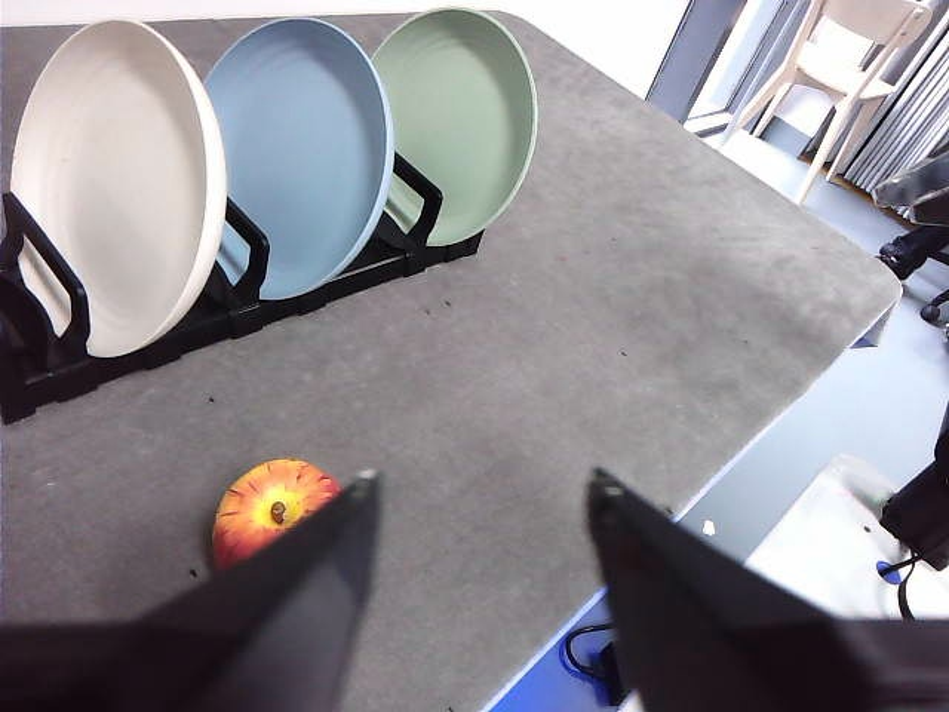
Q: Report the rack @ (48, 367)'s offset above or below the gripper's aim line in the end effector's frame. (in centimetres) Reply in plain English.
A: It's 7.6 cm down.
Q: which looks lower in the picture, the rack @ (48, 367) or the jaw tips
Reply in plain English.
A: The jaw tips are lower in the picture.
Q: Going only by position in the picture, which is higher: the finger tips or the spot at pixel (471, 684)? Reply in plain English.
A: The finger tips are higher in the picture.
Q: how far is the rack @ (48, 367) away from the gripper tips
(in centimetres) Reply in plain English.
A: The gap is 37.7 cm.
